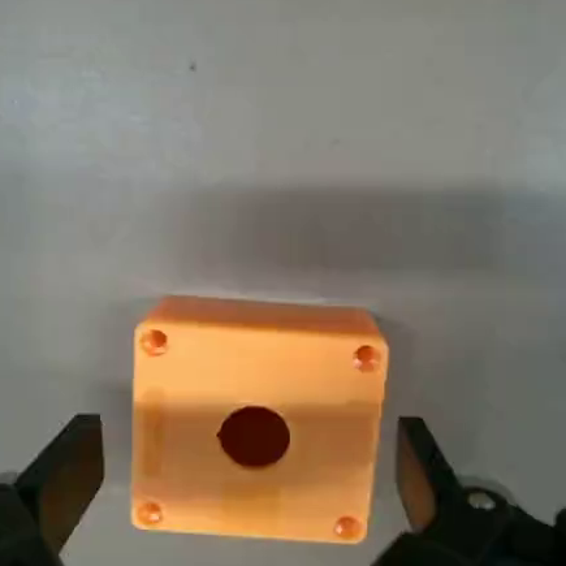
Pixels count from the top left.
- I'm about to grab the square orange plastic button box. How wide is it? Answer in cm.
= 7.5
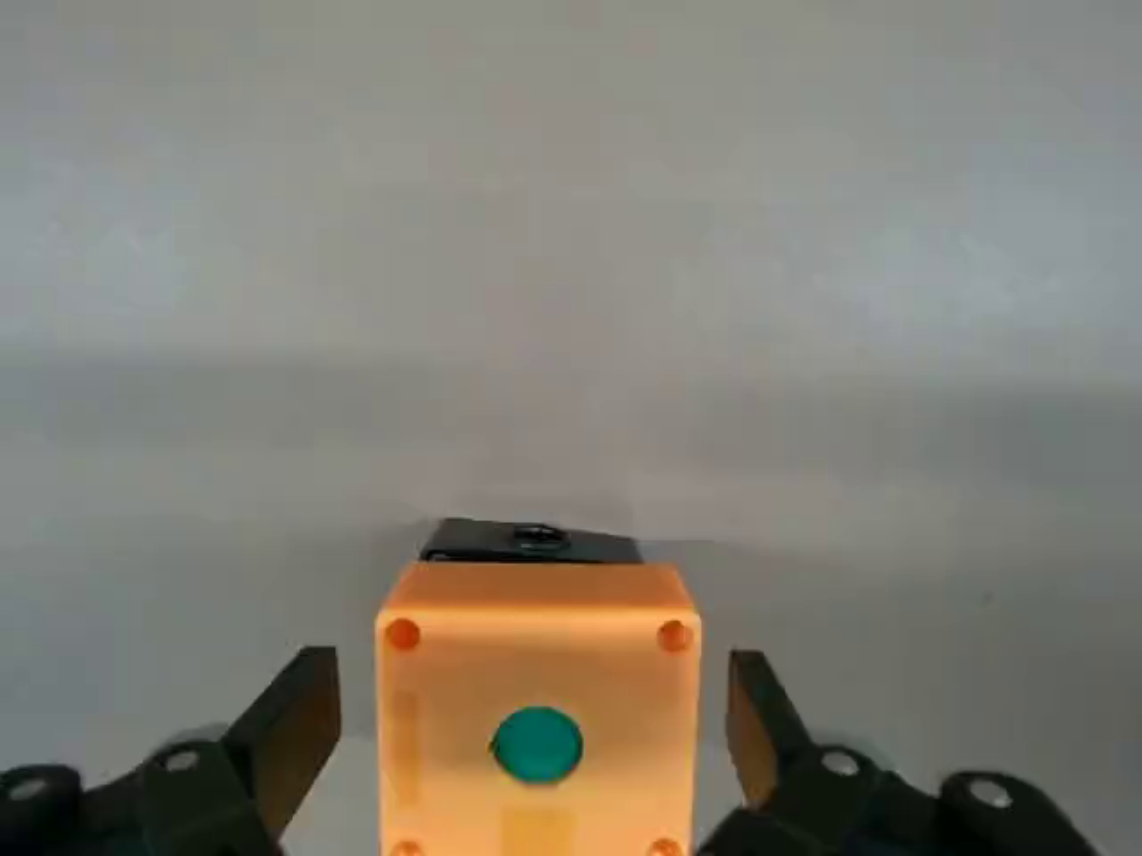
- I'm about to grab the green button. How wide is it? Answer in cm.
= 1.9
